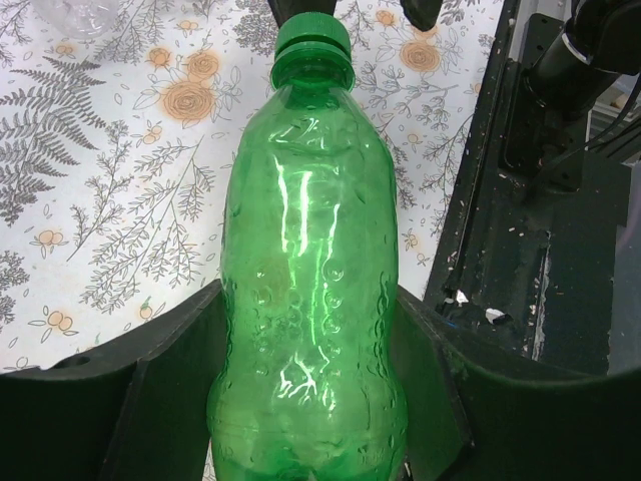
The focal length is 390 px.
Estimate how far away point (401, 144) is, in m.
0.34
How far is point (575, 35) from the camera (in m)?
0.29
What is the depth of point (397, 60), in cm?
37.0
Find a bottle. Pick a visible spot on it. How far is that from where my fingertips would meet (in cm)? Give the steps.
Where the fingertips would meet: at (309, 291), depth ≈ 14.9 cm
Bottle: at (305, 405), depth ≈ 9.4 cm
Ahead = object depth - fingertip depth = 9.4 - 14.9 = -5.5 cm
Right of the fingertips ≈ 0.0 cm
Down from the fingertips ≈ 2.1 cm
Total distance = sqrt(ahead^2 + right^2 + down^2) = sqrt((-5.5)^2 + 0.0^2 + 2.1^2) = 5.9 cm
